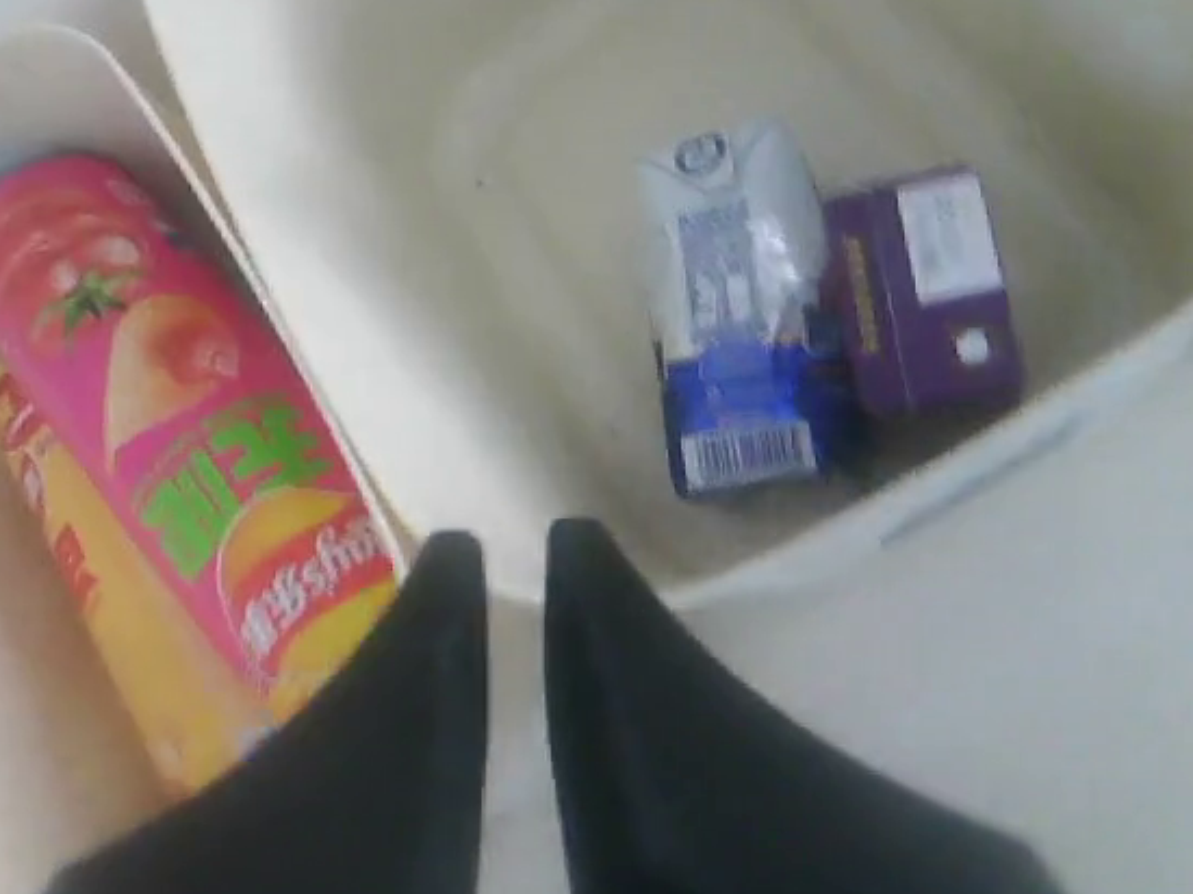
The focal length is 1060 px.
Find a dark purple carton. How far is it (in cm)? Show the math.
Position in the image: (922, 291)
Opposite edges: (893, 181), (941, 406)
Apparent size = √((941 − 893)² + (406 − 181)²) = 230 px
True size ≈ 5.2 cm
Depth = focal length × true size ÷ apparent size = 1060 × 5.2 ÷ 230 = 24.0 cm
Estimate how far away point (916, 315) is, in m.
0.230
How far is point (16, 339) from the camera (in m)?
0.300
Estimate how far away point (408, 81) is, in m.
0.364
